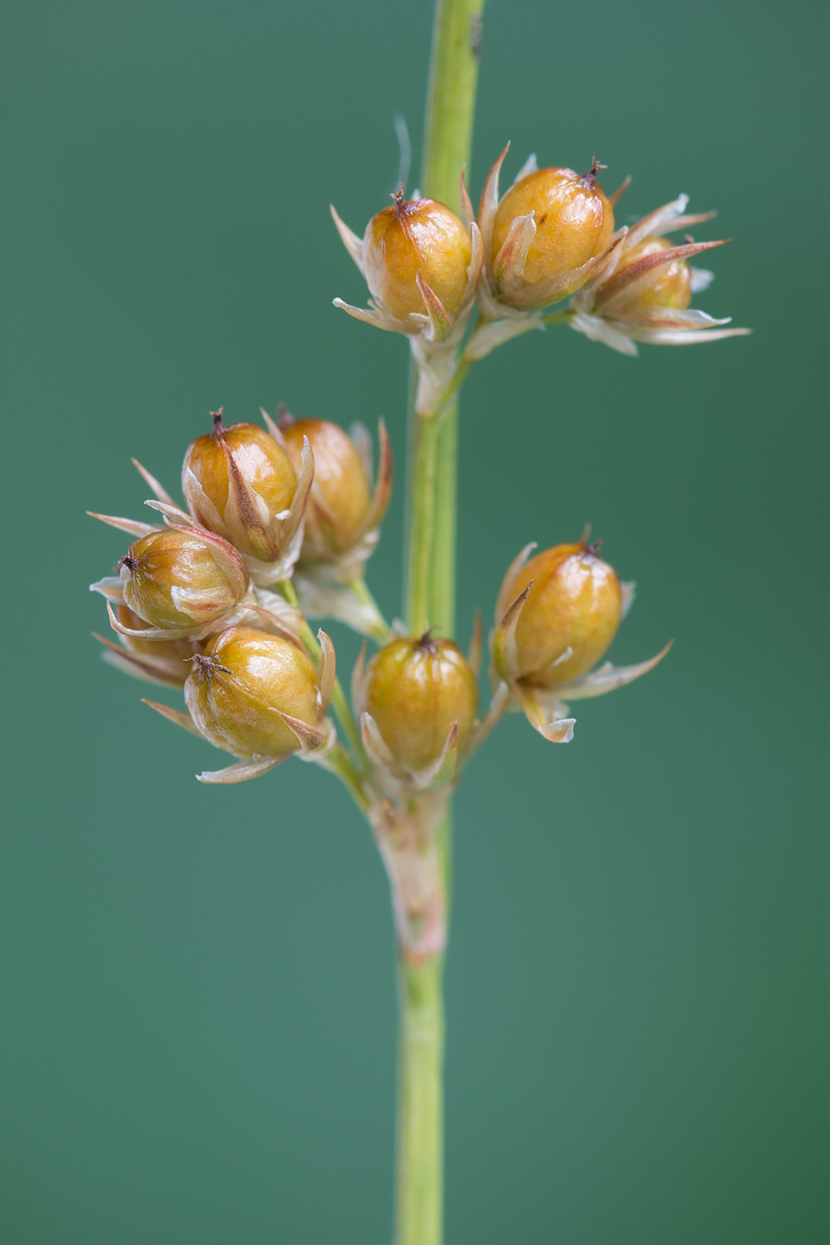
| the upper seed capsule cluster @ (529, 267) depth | 0.036 m. |
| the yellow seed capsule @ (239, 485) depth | 0.036 m. |
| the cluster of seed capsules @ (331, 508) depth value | 0.040 m. |
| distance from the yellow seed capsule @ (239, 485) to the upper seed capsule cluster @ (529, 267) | 0.007 m. |
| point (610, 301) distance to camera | 0.038 m. |
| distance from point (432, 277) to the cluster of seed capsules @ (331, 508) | 0.006 m. |
